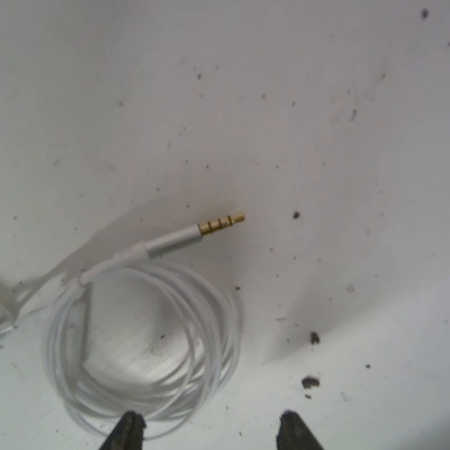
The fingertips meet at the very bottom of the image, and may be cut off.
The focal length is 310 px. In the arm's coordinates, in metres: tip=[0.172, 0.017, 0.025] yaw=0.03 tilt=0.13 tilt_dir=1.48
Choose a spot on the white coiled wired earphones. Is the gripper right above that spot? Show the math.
White coiled wired earphones: at (144, 341)
Where the gripper would land: (206, 378)
Gap right in the image ≈ -0.023 m
Gap up in the image ≈ 0.016 m
Image right, in the arm's axes = (cos(yaw), sin(yaw)) = (cos(0.03), sin(0.03)) = (1.000, 0.030)
Image up, in the arm's axes = (-sin(yaw), cos(yaw)) = (-0.030, 1.000)
Move = gap right × image right + gap up × image up = -0.023 × (1.000, 0.030) + 0.016 × (-0.030, 1.000) = (-0.023, 0.015) m
Goal = tip + move = (0.172, 0.017) + (-0.023, 0.015) = (0.149, 0.032) m
Distance to move = √((-0.023)² + 0.015²) = 0.027 m
Lined up (within 0.02 m)? 0.027 ≥ 0.02, so no
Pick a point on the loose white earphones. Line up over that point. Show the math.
Loose white earphones: at (76, 324)
Where the gripper would land: (206, 378)
Gap right in the image ≈ -0.046 m
Gap up in the image ≈ 0.022 m
Image right, in the arm's axes = (cos(yaw), sin(yaw)) = (cos(0.03), sin(0.03)) = (1.000, 0.030)
Image up, in the arm's axes = (-sin(yaw), cos(yaw)) = (-0.030, 1.000)
Move = gap right × image right + gap up × image up = -0.046 × (1.000, 0.030) + 0.022 × (-0.030, 1.000) = (-0.047, 0.021) m
Goal = tip + move = (0.172, 0.017) + (-0.047, 0.021) = (0.125, 0.038) m
Distance to move = √((-0.047)² + 0.021²) = 0.051 m
Already lined up (within 0.02 m)? 0.051 ≥ 0.02, so no
